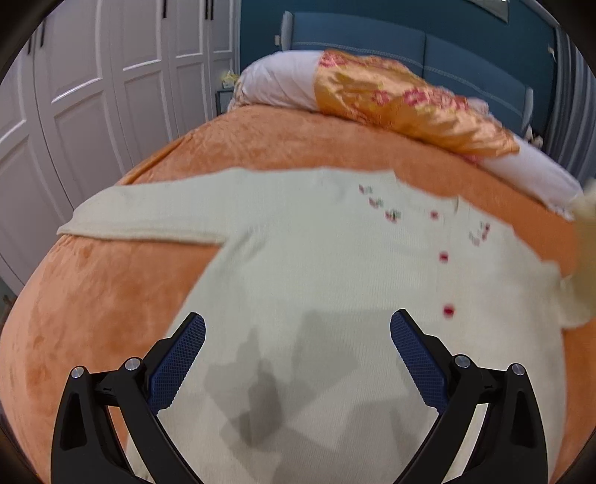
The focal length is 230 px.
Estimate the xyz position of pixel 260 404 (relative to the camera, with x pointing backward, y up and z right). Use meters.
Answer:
(-0.135, -0.109, -0.027)

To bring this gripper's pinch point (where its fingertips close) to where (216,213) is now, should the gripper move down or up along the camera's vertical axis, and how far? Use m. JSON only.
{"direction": "up", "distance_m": 0.078}

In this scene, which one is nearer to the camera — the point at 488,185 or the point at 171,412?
the point at 171,412

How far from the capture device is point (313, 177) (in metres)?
0.346

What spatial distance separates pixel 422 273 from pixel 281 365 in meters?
0.181

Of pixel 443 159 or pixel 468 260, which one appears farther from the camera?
pixel 443 159

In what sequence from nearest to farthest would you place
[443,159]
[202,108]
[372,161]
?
[372,161]
[443,159]
[202,108]

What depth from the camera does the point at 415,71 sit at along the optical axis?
3.310 feet

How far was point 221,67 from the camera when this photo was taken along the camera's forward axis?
124.5cm

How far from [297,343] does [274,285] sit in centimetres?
5.8

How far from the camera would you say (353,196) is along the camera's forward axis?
0.329 metres

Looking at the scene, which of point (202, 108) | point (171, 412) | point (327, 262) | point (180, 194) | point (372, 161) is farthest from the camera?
point (202, 108)

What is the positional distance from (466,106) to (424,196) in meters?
0.547

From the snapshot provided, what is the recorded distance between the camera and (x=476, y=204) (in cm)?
37.1

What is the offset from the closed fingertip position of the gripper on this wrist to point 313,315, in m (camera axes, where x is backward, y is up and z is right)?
(-0.060, -0.021, 0.013)

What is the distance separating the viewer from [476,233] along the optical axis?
0.986ft

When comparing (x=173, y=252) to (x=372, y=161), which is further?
(x=372, y=161)

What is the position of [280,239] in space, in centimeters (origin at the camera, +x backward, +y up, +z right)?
(-24.7, 1.1, -1.9)

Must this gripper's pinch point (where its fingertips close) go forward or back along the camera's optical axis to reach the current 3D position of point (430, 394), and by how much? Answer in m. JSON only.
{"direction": "back", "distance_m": 0.069}

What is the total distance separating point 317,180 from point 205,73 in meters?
1.508

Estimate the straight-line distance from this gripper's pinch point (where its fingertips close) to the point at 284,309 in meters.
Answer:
0.062

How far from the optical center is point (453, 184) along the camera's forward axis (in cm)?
42.1

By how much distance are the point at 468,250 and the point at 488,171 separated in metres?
0.548

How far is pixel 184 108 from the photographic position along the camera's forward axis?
44.36 inches

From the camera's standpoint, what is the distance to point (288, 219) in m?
0.272

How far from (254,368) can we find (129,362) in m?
0.107

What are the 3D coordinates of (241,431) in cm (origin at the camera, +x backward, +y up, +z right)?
(-11.8, -12.5, -3.9)
